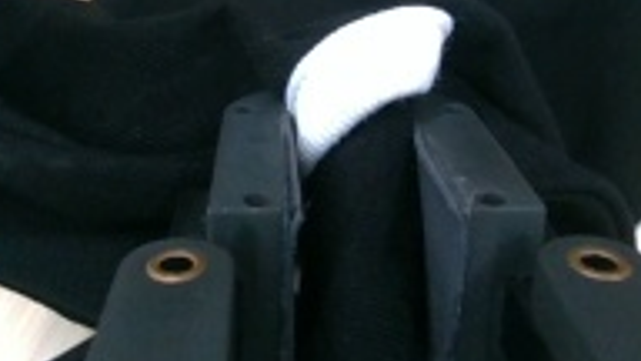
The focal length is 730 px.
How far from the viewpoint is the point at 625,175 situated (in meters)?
0.239

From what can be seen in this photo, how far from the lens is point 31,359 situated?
22.8 centimetres

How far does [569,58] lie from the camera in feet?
0.848

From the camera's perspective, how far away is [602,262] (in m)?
0.074

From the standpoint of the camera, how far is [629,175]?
9.42 inches

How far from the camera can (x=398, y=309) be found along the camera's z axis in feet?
0.300

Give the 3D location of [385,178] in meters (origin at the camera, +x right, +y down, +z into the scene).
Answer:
(0.008, 0.000, 0.096)

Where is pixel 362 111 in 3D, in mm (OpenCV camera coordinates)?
(6, -10, 103)

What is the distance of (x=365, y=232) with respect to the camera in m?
0.094

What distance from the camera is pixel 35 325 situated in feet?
0.764

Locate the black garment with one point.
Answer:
[75,98]
